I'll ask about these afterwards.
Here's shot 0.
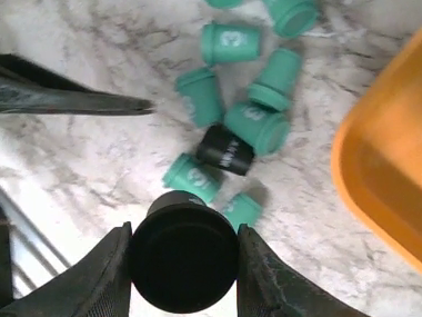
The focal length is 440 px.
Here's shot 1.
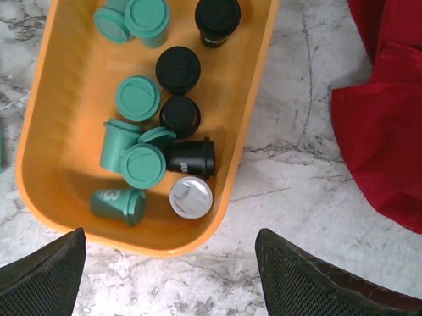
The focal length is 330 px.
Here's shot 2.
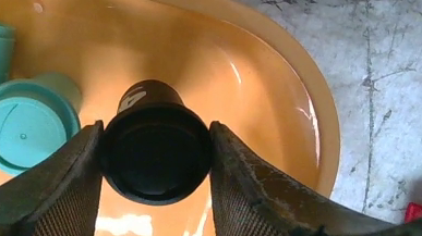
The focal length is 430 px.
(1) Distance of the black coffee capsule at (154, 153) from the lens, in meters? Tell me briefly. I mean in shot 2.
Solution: The distance between the lens and the black coffee capsule at (154, 153) is 0.131 metres.
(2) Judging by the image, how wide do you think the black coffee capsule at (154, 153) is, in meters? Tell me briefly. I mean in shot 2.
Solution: To grasp the black coffee capsule at (154, 153), the gripper must open about 0.035 metres.
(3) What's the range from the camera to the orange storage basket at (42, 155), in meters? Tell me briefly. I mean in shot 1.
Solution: The orange storage basket at (42, 155) is at a depth of 0.277 metres.
